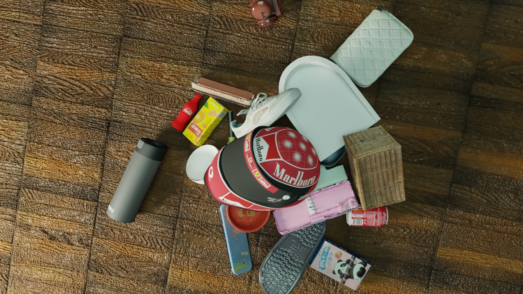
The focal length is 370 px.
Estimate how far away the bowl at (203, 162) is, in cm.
105.9
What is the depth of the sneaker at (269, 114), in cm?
99.9
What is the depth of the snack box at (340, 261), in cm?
106.1
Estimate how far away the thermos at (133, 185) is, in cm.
108.0
